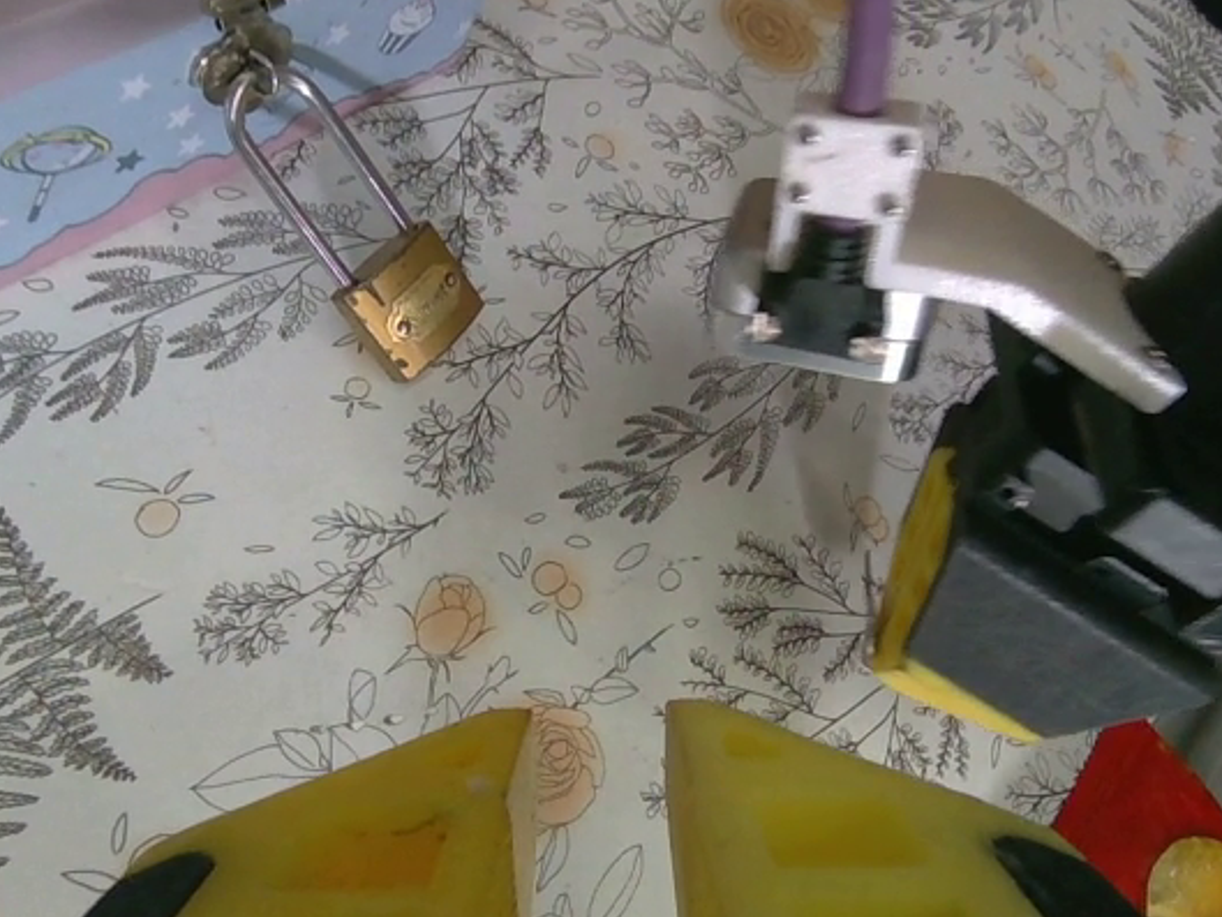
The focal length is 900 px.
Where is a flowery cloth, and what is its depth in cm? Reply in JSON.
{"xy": [174, 567], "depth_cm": 18.5}
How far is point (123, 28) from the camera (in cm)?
15.2
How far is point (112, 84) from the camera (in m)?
0.163
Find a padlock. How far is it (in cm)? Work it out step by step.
Position in the image: (410, 301)
Endpoints: (245, 71), (445, 352)
Size in the image = √((445 − 245)² + (352 − 71)²) = 345 px
Real size ≈ 7.3 cm
Distance from the camera = focal length × real size / size in the image = 900 × 7.3 / 345 = 19.0 cm
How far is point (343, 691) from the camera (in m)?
0.189
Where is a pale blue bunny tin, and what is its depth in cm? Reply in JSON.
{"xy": [19, 24], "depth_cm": 13.6}
